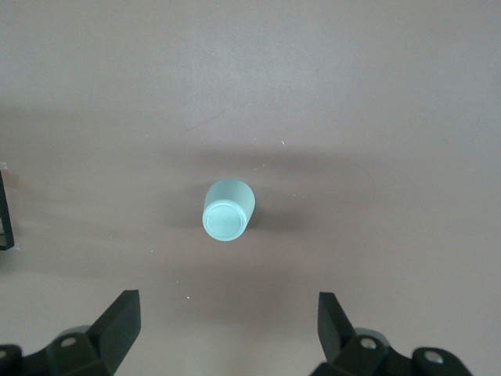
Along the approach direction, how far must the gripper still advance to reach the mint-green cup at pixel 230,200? Approx. 8.9 inches.
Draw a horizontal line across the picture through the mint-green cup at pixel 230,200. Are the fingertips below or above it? The fingertips appear below the mint-green cup at pixel 230,200 in the picture.
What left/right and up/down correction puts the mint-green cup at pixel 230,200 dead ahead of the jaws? Move the gripper 0.6 inches left and 0.8 inches up.
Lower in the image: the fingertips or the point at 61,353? In the image, the point at 61,353 appears lower than the fingertips.
